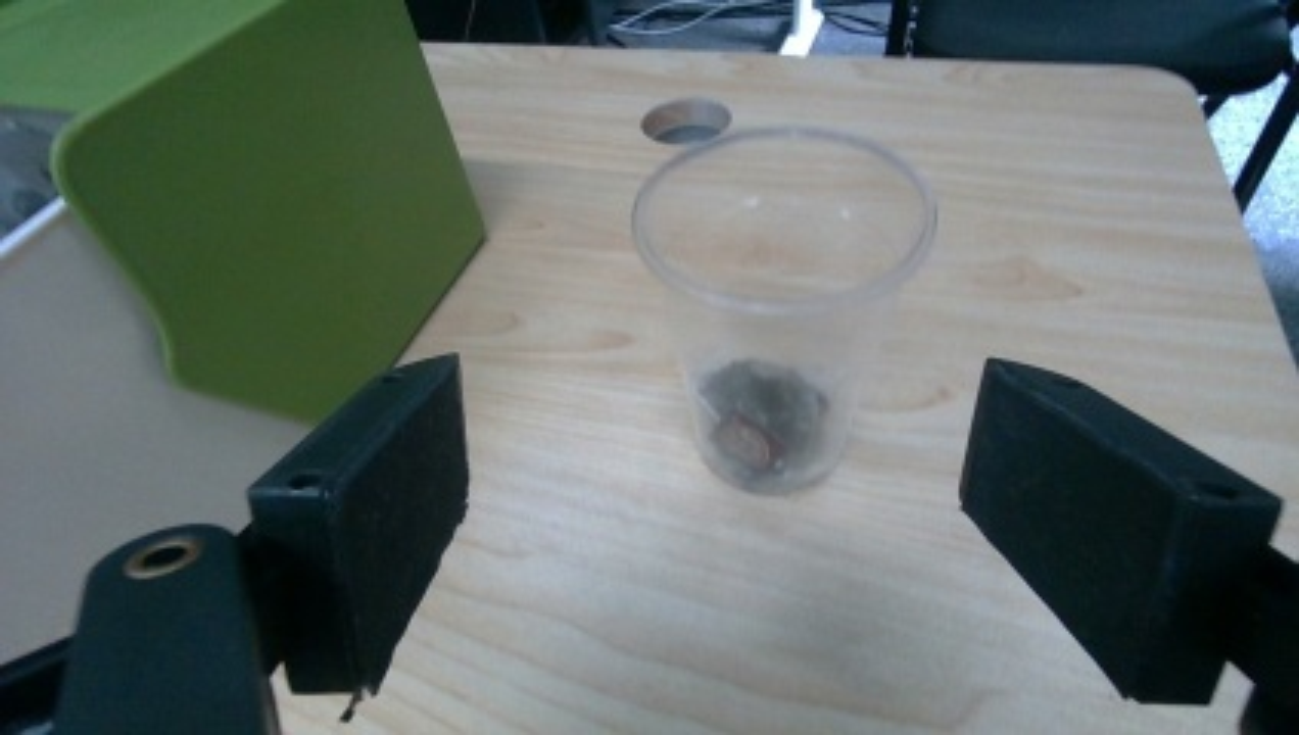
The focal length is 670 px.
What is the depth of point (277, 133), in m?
0.198
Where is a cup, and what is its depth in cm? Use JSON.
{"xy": [785, 212], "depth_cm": 18.9}
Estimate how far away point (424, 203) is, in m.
0.268
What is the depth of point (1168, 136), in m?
0.311
